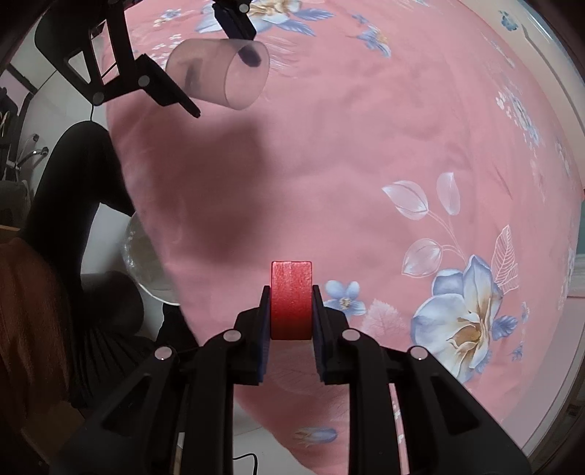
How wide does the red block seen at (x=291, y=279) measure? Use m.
approx. 0.020 m
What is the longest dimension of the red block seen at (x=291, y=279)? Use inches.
approx. 1.5 in
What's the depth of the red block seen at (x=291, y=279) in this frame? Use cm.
approx. 10.9 cm
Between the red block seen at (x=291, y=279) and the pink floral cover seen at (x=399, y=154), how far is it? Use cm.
approx. 20.8 cm
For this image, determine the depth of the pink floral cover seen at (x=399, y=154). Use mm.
approx. 225 mm
